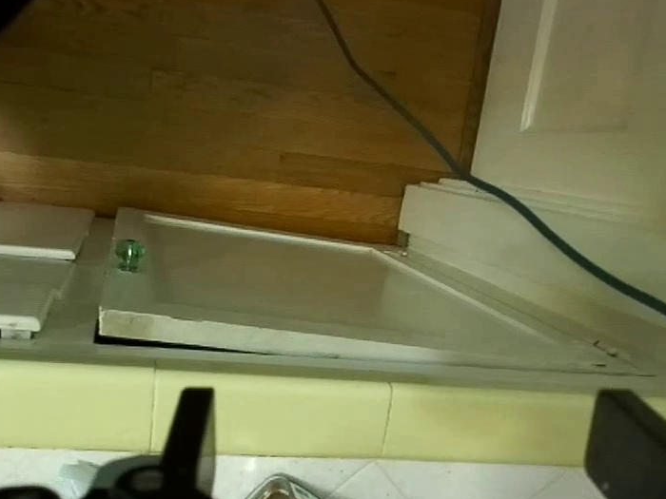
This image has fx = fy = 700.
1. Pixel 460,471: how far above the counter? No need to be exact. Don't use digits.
Zero millimetres.
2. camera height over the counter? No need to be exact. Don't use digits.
Four hundred four millimetres.
